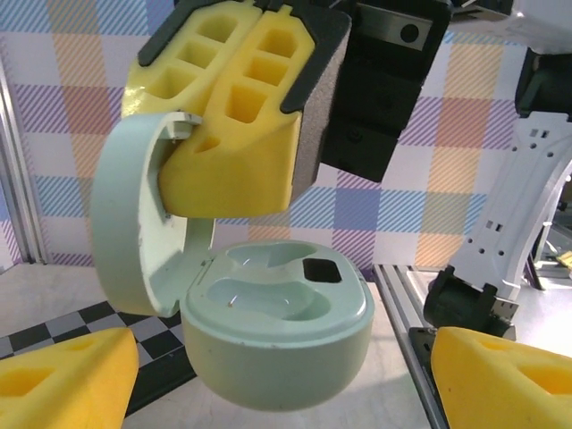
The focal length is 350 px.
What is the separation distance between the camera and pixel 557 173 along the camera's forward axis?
34.4 cm

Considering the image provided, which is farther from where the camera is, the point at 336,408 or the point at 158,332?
the point at 158,332

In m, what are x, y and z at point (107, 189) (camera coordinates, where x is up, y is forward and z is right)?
(0.006, 0.078, -0.039)

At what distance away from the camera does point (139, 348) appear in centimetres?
42.7

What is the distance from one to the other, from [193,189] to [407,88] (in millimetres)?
90

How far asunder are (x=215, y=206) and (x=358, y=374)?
0.43 m

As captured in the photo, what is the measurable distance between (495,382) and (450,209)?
27.49 inches

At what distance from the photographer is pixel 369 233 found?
0.72 meters

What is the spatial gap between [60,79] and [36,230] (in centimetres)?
31.8

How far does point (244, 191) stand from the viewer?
9.2 cm

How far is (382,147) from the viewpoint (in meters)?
0.14

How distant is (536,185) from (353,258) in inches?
16.58

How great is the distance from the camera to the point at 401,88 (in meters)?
0.13

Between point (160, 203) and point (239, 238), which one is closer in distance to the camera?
point (160, 203)

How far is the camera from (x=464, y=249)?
386 millimetres

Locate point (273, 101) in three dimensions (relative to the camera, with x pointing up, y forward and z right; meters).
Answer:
(0.029, 0.087, -0.002)

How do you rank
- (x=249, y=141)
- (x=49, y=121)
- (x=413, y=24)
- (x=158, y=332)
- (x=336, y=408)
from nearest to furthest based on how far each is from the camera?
(x=249, y=141) < (x=413, y=24) < (x=336, y=408) < (x=158, y=332) < (x=49, y=121)

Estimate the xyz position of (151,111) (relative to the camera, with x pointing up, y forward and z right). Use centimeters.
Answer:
(2.7, 9.0, -3.4)

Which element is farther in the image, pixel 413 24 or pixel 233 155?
pixel 413 24

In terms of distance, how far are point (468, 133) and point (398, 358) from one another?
42.8 cm

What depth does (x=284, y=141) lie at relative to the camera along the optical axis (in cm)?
8.6

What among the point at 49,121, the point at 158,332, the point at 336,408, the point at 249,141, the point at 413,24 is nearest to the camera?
the point at 249,141

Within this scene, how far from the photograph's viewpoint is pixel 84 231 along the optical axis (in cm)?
75.5
